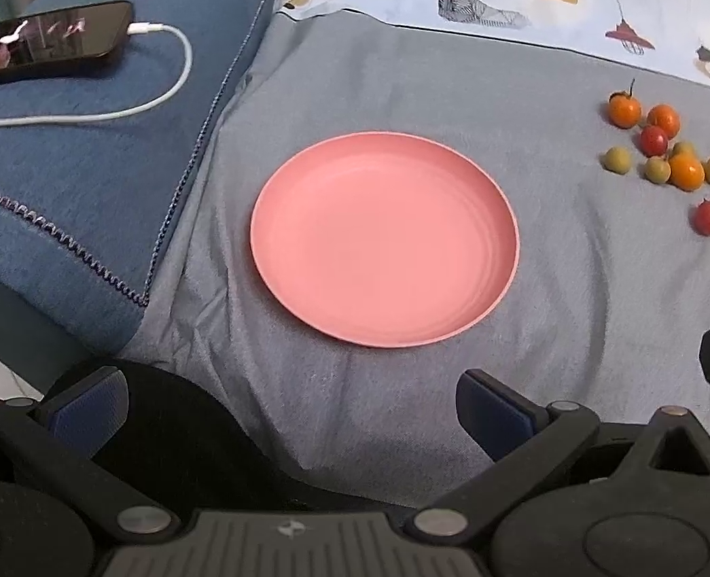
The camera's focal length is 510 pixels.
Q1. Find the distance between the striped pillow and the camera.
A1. There isn't a striped pillow in this view.

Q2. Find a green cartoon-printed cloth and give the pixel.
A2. No green cartoon-printed cloth in view, so I can't say.

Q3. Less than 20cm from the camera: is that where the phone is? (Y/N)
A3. N

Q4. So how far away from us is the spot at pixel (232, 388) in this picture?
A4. 32.7cm.

